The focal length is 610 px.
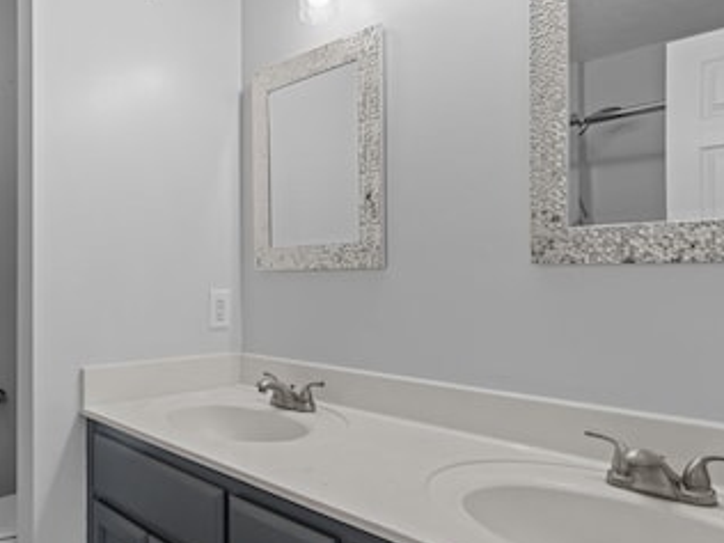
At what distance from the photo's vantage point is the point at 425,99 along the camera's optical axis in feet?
5.07

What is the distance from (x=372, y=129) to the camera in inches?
64.1

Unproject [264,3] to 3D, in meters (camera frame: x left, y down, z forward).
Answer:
(0.32, -0.84, 1.91)

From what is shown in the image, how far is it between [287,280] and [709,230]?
1037 millimetres

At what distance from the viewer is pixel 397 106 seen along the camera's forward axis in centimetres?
160

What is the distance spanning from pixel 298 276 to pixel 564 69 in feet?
2.79

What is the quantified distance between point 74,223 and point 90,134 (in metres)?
0.25

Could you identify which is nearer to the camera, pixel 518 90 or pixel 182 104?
pixel 518 90

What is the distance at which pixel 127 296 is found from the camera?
1.63 meters

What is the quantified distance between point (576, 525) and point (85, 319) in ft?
3.98

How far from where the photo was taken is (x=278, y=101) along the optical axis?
186 cm

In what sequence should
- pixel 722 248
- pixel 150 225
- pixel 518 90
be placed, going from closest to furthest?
pixel 722 248 < pixel 518 90 < pixel 150 225

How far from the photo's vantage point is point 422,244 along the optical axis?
5.05 ft

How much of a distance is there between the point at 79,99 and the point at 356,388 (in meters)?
1.07

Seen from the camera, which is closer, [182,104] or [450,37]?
[450,37]

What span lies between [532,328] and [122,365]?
1.05 m

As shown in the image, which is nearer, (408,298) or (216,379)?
(408,298)

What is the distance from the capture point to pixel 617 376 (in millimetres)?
1266

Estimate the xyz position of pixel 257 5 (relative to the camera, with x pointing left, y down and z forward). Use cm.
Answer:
(35, -84, 193)

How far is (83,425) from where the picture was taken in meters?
1.51

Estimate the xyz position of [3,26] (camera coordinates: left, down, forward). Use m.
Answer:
(1.46, -1.00, 2.26)

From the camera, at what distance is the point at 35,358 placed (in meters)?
1.42

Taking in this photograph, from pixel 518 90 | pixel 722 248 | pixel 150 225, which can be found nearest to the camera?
pixel 722 248
